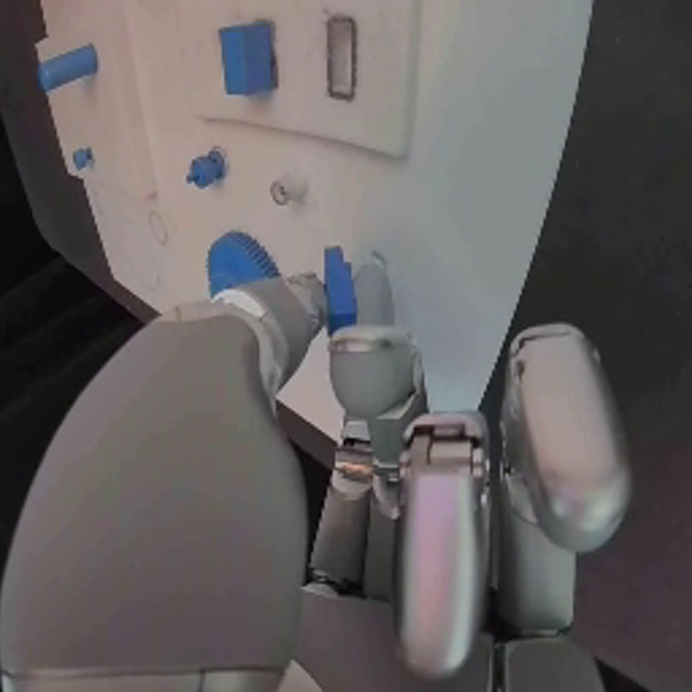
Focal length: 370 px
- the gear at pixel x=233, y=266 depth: 7.8 in.
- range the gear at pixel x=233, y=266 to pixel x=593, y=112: 6.9 in.
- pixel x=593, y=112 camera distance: 3.6 in.
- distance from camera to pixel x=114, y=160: 8.6 in.
